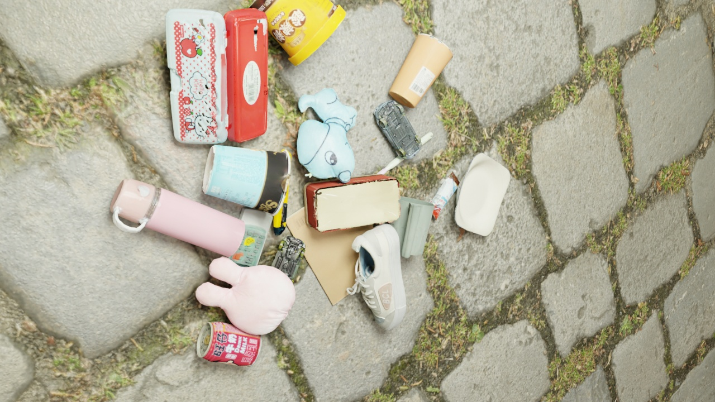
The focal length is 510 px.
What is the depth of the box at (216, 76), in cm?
76.9
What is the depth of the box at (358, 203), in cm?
93.1
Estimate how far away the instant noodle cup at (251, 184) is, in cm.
82.8
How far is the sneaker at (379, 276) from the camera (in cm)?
98.5
